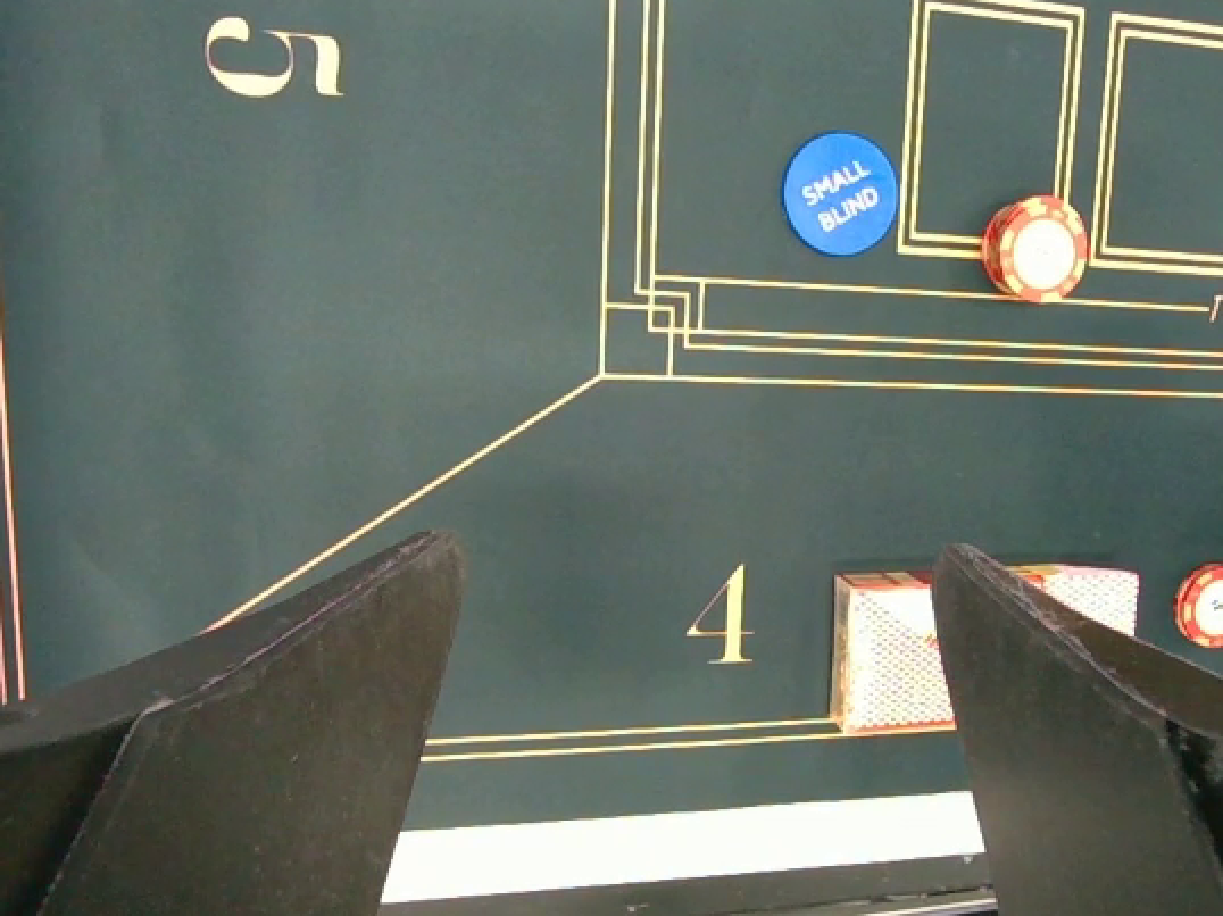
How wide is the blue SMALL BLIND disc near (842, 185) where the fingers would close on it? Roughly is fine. Approximately 5 cm.
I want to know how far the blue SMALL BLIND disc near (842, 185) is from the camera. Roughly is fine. It's roughly 36 cm from the lens.
